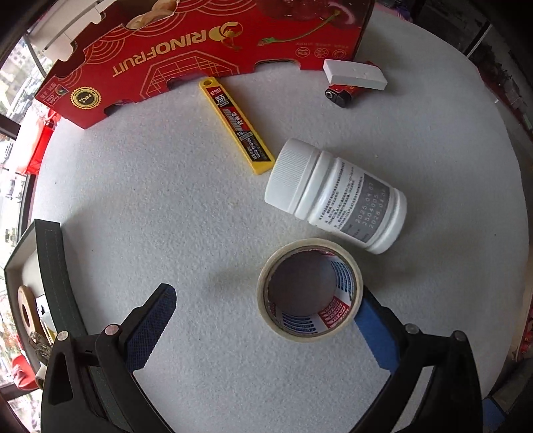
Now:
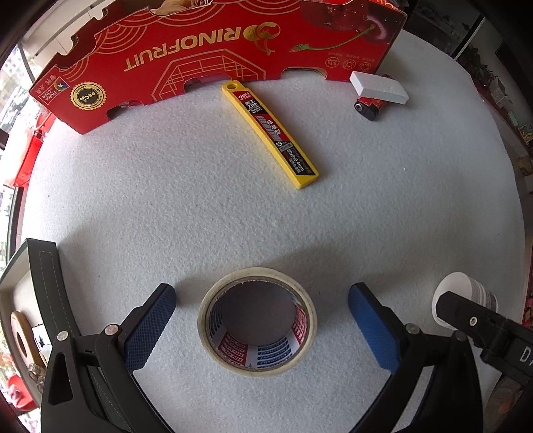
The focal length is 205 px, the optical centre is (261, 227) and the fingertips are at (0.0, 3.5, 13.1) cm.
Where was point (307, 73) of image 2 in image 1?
[282, 64]
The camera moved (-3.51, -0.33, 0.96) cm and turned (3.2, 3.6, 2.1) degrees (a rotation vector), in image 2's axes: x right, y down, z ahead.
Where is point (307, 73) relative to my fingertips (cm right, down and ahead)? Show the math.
Same point in image 1: (282, 64)
Lens distortion: too large to triangulate
Estimated depth: about 13.6 cm
Right of the camera: about 4.0 cm
Down from the camera: about -13.2 cm
Offset = (right, down, depth) - fingertips = (4.0, -13.2, 13.6) - (0.0, 3.5, 13.1) = (4.0, -16.7, 0.5) cm
Would closing now pinch that exact spot? no
